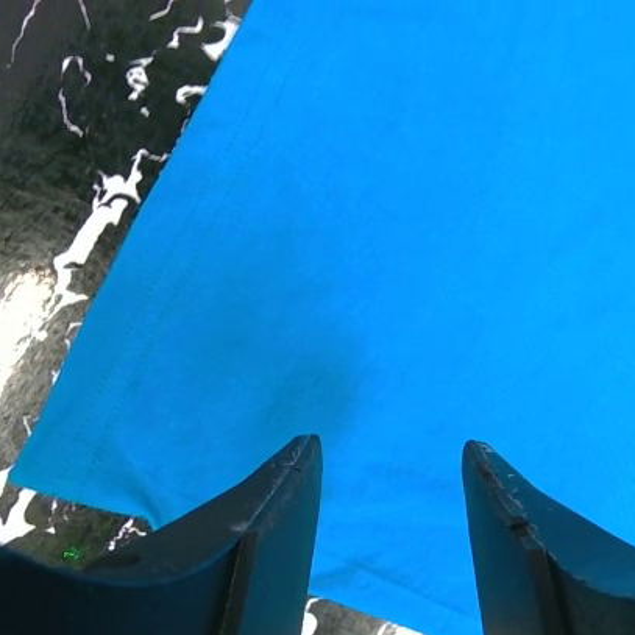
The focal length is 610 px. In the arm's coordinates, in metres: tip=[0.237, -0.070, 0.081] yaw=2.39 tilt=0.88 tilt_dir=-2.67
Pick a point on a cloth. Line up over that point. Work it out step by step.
Cloth: pixel (579, 234)
Going straight down, the gripper lands at: (316, 424)
Gap right in the image ≈ 0.110 m
Gap up in the image ≈ 0.076 m
Image right, in the arm's axes = (cos(yaw), sin(yaw)) = (cos(2.39), sin(2.39)) = (-0.731, 0.683)
Image up, in the arm's axes = (-sin(yaw), cos(yaw)) = (-0.683, -0.731)
Move = gap right × image right + gap up × image up = 0.110 × (-0.731, 0.683) + 0.076 × (-0.683, -0.731) = (-0.132, 0.020) m
Goal = tip + move = (0.237, -0.070) + (-0.132, 0.020) = (0.105, -0.050) m
Distance to move = √((-0.132)² + 0.020²) = 0.134 m
Lined up already (within 0.02 m)? 0.134 ≥ 0.02, so no
